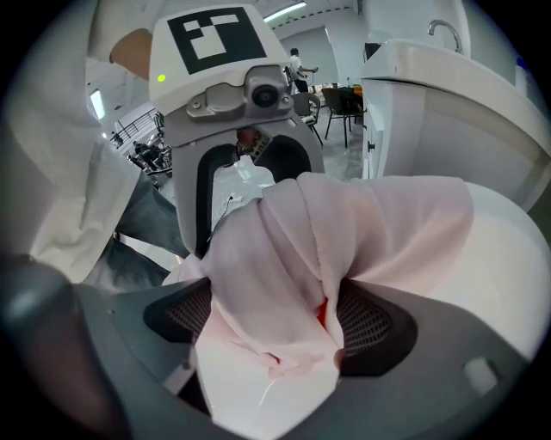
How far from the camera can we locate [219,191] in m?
1.786

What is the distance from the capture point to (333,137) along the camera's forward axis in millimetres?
1606

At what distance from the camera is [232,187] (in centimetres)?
172.8

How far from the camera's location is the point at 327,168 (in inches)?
49.79

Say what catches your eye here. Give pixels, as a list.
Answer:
- cloth (344, 232)
- bathtub (507, 257)

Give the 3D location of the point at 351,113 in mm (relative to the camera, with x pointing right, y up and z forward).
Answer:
(886, 1179, 1117)

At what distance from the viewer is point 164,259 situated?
1.402 m

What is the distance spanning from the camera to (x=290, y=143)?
120mm

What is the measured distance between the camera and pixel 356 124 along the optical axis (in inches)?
66.25

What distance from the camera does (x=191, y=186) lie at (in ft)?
0.330
